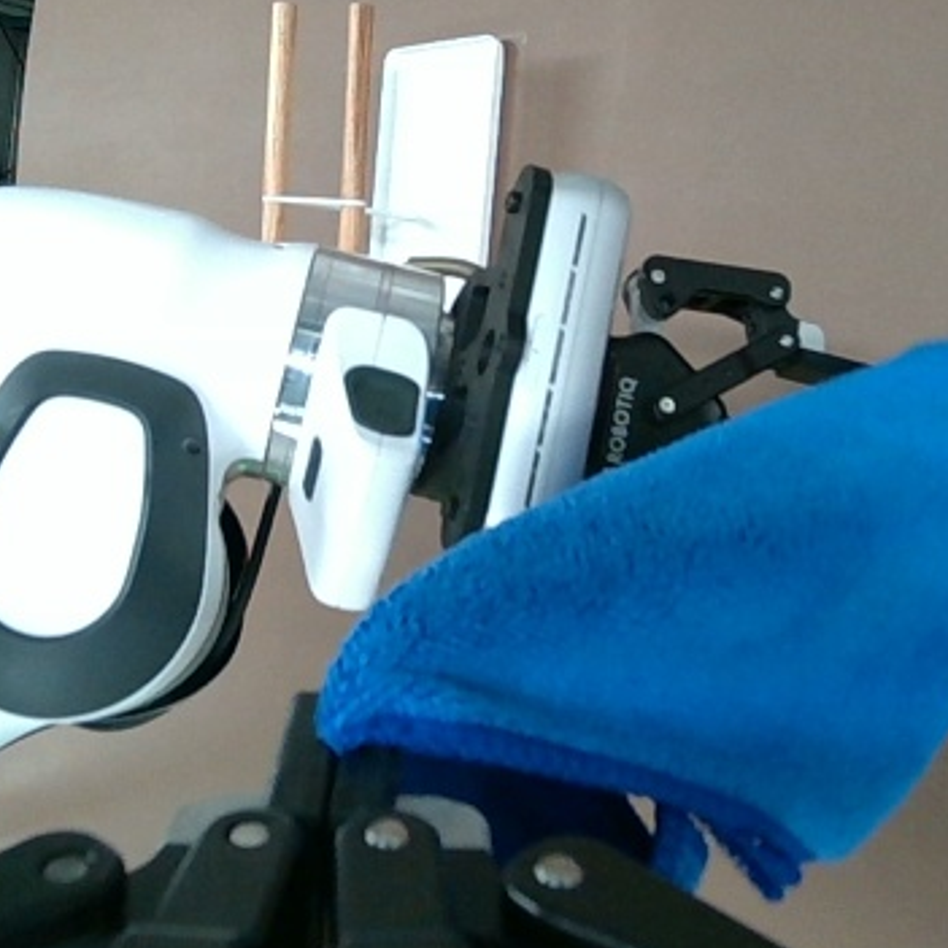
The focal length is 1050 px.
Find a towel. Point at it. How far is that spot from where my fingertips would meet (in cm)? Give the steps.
Where the fingertips would meet: at (351, 757), depth ≈ 16.4 cm
Towel: at (741, 630), depth ≈ 16.4 cm
Forward = object depth - fingertip depth = 16.4 - 16.4 = 0.0 cm
Right of the fingertips ≈ 6.1 cm
Down from the fingertips ≈ -2.0 cm
Total distance = sqrt(forward^2 + right^2 + down^2) = sqrt(0.0^2 + 6.1^2 + (-2.0)^2) = 6.4 cm
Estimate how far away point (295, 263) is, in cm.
36.5
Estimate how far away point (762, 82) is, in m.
0.57
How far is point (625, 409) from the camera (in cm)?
35.4
